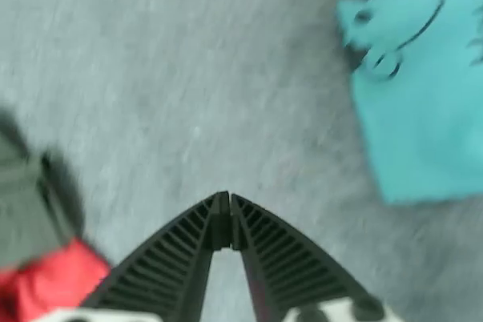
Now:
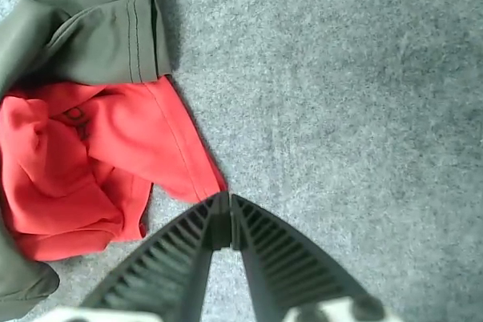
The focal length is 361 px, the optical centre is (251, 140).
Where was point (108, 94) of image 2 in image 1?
[27, 271]
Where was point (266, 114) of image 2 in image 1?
hidden
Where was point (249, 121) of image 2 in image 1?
hidden
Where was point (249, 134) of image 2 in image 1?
hidden
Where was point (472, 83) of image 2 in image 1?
[338, 180]
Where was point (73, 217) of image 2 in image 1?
out of view
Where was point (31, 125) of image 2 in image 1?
out of view
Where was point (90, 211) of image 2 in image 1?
out of view
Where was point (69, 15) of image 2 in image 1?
out of view
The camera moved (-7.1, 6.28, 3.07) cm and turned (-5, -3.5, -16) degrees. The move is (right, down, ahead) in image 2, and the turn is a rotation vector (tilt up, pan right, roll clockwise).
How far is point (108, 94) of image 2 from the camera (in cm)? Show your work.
In image 1: (27, 271)
Lens distortion: small
Corrected for the turn = (27, 271) rotated by (5, 3.5, 16) degrees = (39, 173)
Disparity in y = 173 - 94 = 79 px
Pixels from centre = 173 - 140 = 33 px
Depth = (focal length × move down - pixels from centre × move ahead) / disparity = (361 × 6.28 - 33 × 3.07) / 79 = (2267.08 - 101.31) / 79 = 2165.77 / 79 = 27.4 cm
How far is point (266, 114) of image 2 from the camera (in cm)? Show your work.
In image 1: hidden, so can't triangulate
Estimated depth ≈ 26.7 cm
